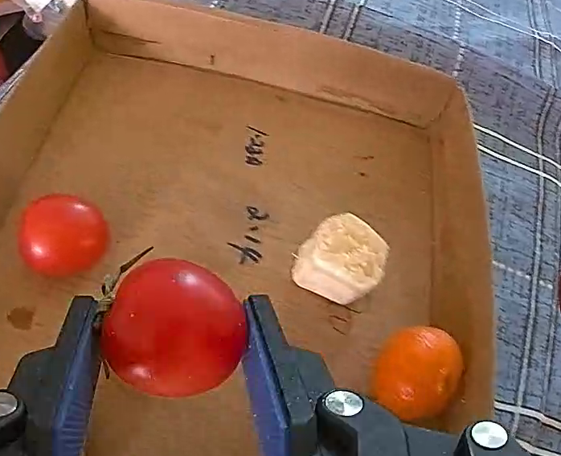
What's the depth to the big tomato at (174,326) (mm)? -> ~103 millimetres.
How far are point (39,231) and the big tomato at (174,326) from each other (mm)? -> ~90 millimetres.
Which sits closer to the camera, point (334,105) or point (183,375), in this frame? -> Point (183,375).
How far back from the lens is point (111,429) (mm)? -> ~162 millimetres.
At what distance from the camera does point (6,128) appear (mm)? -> ~180 millimetres.
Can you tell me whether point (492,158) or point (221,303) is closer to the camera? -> Point (221,303).
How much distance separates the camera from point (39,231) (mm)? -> ~163 millimetres.
